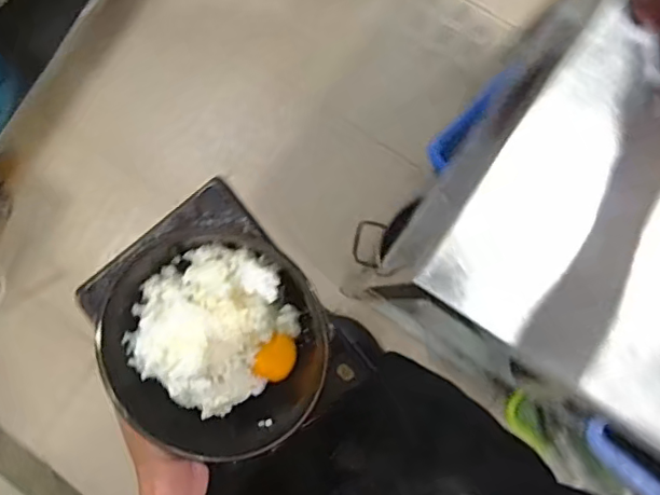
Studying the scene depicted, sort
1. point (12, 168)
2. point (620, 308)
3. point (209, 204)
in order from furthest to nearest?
point (12, 168)
point (620, 308)
point (209, 204)

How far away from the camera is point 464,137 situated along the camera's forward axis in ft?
3.518

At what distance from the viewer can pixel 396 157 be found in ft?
5.151

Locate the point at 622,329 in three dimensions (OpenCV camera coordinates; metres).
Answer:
(0.292, 0.085, 0.701)

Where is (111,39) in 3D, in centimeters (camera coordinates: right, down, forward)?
(-55.0, -52.3, 142.9)

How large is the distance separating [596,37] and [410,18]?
932 mm

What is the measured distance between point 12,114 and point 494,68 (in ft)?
3.639

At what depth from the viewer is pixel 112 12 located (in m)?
1.428

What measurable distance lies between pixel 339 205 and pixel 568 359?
3.181 feet

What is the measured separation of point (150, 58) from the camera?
4.890ft

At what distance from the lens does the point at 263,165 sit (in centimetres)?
151.7

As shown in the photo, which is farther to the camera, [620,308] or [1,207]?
[1,207]

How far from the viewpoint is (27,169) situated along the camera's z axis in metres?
1.332

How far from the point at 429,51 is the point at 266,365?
120.6cm

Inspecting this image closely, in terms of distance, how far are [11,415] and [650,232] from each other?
4.458ft

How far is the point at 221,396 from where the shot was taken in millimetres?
414

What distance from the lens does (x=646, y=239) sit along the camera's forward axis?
69.8cm

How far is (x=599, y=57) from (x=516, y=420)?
2.254 ft

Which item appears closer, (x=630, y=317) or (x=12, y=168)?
(x=630, y=317)

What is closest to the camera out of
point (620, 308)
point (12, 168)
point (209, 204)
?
point (209, 204)

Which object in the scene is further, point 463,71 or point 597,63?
point 463,71

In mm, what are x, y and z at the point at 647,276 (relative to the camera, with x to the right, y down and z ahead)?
(314, 30, 700)

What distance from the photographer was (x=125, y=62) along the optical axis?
1.456m
